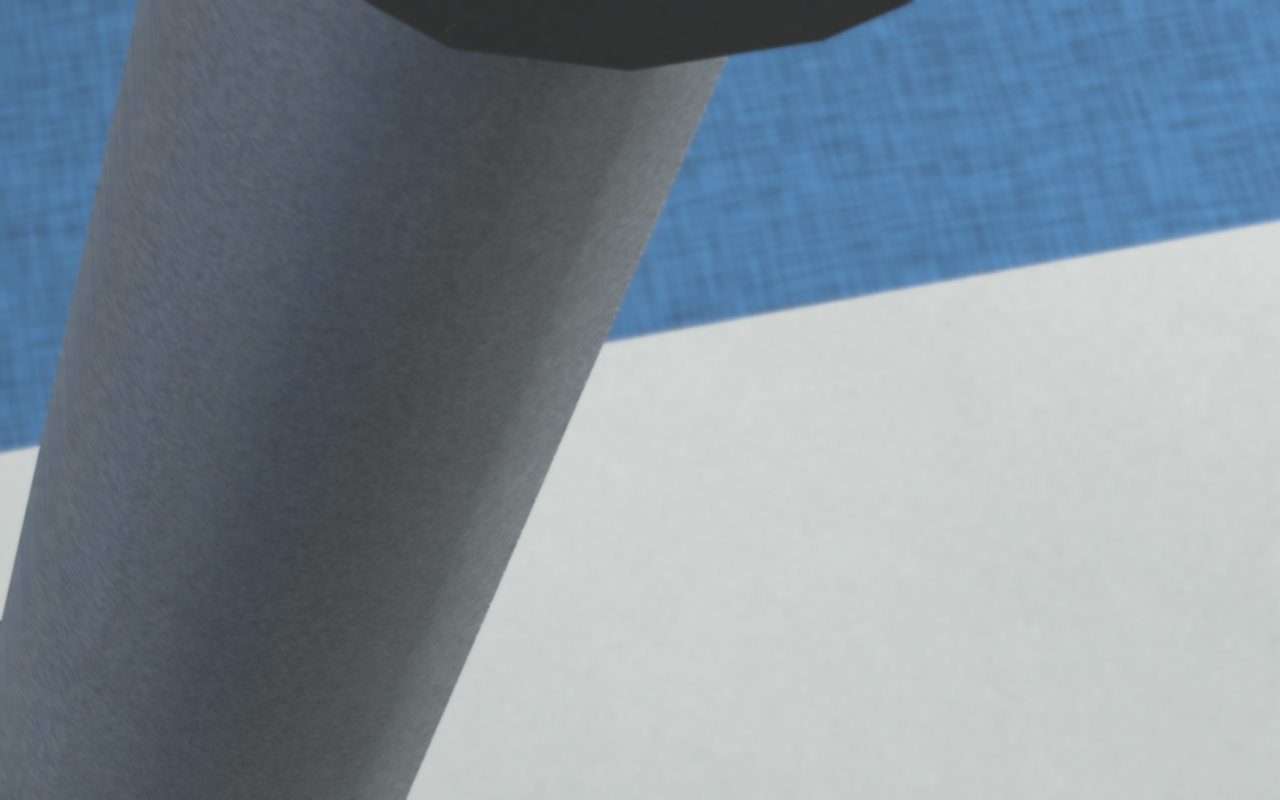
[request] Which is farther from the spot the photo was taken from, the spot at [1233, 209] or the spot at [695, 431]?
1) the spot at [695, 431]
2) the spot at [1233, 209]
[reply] 2
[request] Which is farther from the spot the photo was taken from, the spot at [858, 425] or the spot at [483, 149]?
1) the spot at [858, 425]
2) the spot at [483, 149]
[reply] 1
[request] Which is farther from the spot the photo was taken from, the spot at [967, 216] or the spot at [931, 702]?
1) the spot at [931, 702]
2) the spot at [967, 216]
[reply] 2
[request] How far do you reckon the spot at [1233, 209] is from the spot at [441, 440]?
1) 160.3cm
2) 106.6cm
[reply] 1
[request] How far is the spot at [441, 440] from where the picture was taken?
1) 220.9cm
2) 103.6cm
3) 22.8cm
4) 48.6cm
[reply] 4
